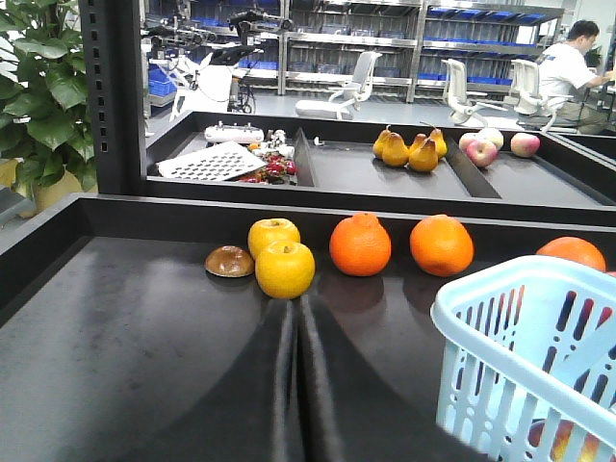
the point at [489, 353] depth (from camera) = 0.339m
straight-line distance the point at [450, 187] to the point at [246, 154] = 0.508m
the point at [170, 132] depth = 1.279m
